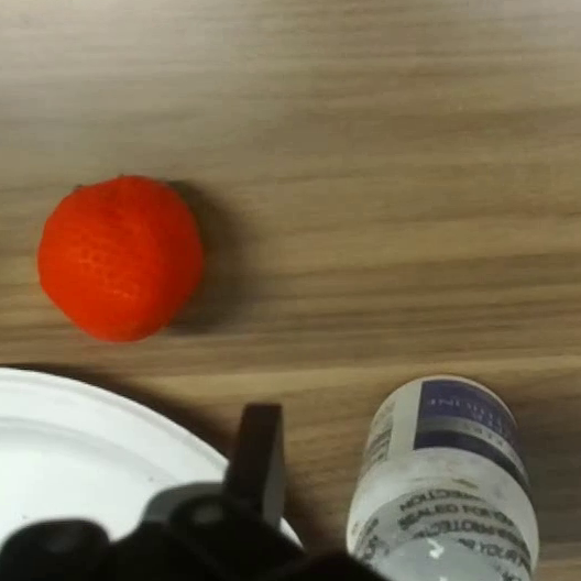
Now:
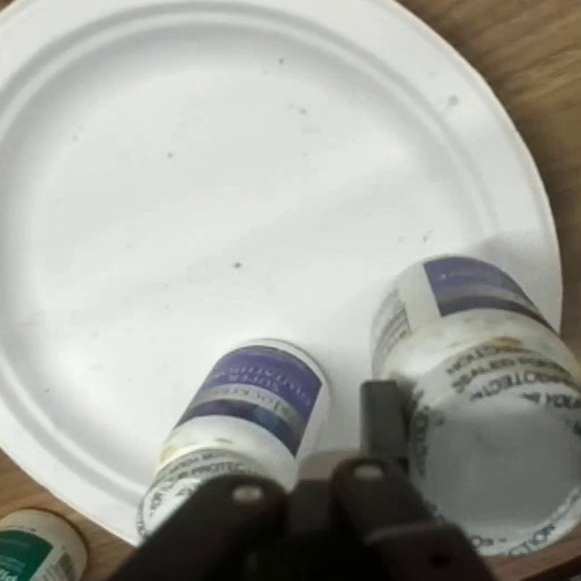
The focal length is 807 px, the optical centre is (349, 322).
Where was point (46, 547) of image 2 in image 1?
out of view
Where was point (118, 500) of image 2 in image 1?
out of view
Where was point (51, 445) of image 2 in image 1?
out of view
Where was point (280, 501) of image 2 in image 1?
on the gripper
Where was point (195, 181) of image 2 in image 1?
hidden
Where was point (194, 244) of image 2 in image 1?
out of view
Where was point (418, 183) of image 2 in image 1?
out of view
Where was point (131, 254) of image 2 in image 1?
out of view
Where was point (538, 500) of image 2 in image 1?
out of view
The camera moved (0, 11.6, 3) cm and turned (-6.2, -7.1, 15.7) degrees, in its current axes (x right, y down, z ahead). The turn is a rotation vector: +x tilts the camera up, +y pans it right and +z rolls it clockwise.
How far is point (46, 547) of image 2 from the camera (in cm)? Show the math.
In image 1: out of view, so can't triangulate
Depth by eye: about 32.6 cm
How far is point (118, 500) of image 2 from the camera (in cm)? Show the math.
In image 1: out of view, so can't triangulate
Depth by eye: about 31.1 cm
